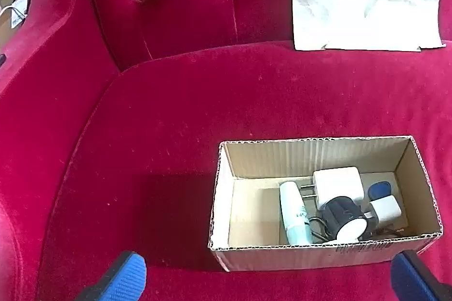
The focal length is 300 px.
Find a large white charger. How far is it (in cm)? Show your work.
Position in the image: (339, 185)
Edge pixels: (315, 189), (362, 184)
Apparent span = sqrt((362 - 315)**2 + (189 - 184)**2) = 47 px
Real span ~ 5.2 cm
Depth = focal length * real span / apparent span = 300 * 5.2 / 47 = 33.2 cm
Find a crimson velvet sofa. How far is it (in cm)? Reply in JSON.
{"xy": [319, 91], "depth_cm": 42.9}
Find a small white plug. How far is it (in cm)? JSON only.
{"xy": [387, 209], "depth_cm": 28.6}
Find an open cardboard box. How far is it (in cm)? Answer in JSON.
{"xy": [322, 255], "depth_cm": 25.2}
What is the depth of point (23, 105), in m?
0.32
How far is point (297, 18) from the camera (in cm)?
47.6
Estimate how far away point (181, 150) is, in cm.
38.6
